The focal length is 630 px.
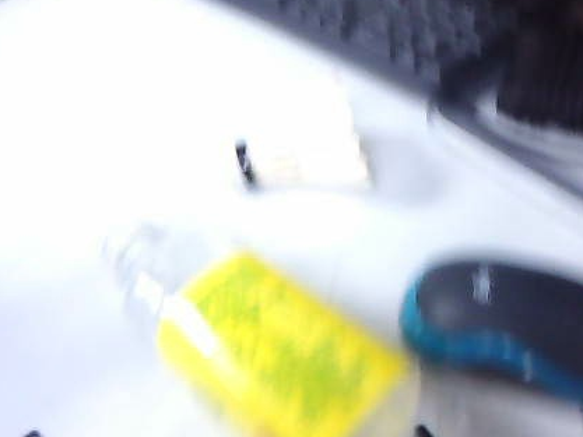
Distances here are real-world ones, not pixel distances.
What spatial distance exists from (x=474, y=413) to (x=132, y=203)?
0.698ft

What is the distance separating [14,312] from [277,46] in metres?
0.256

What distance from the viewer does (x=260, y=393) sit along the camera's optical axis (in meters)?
0.218

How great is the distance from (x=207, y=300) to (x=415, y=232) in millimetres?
134

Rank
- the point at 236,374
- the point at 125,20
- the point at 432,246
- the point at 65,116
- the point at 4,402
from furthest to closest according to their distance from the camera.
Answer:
the point at 125,20, the point at 65,116, the point at 432,246, the point at 4,402, the point at 236,374

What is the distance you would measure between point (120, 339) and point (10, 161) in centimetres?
16.4

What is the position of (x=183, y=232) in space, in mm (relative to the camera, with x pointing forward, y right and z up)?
(345, -58, -7)

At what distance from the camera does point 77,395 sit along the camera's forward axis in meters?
0.285

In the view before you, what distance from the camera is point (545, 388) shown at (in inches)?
9.68

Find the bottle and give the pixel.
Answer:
(287, 380)

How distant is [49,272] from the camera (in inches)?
13.14

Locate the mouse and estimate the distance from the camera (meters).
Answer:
(524,332), 0.246 meters

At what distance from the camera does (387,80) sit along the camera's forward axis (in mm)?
396

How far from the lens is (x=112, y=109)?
42.5cm

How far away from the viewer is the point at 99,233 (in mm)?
349

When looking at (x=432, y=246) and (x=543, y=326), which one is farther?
(x=432, y=246)

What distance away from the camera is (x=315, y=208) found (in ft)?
1.139

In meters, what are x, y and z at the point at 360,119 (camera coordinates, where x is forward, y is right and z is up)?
(0.396, 0.043, 0.062)

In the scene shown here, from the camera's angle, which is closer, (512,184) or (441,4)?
(512,184)
